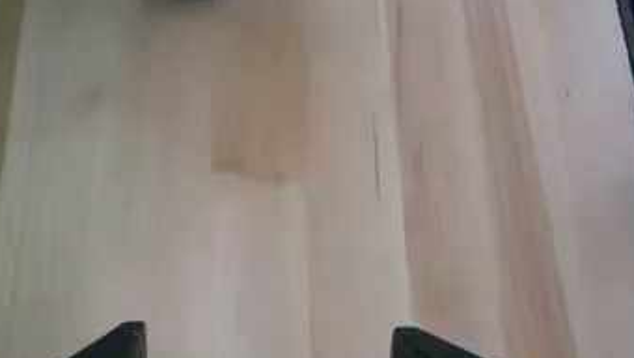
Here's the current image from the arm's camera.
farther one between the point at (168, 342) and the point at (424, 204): point at (424, 204)
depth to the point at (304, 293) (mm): 254
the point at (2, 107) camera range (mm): 242
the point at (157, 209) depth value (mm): 247
